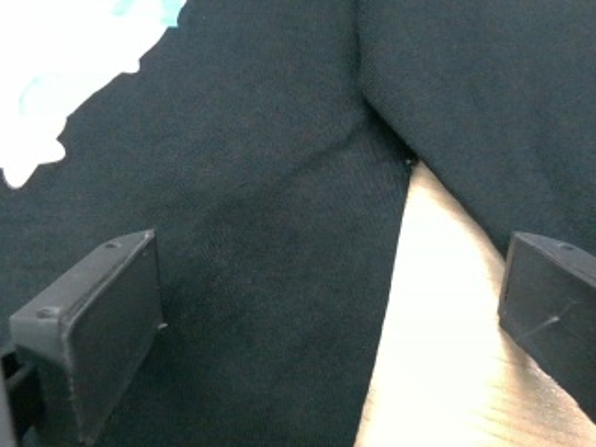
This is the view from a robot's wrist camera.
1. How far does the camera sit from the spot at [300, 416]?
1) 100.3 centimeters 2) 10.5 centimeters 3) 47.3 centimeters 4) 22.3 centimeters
2)
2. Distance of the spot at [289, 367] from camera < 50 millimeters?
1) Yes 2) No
2)
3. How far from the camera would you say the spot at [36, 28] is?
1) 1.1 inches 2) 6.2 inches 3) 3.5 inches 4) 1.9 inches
2)
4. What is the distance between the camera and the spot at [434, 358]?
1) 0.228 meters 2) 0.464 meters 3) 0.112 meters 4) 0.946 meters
3)
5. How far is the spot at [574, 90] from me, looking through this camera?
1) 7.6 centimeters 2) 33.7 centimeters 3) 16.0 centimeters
3)
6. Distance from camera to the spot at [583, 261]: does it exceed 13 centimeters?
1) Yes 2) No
2)
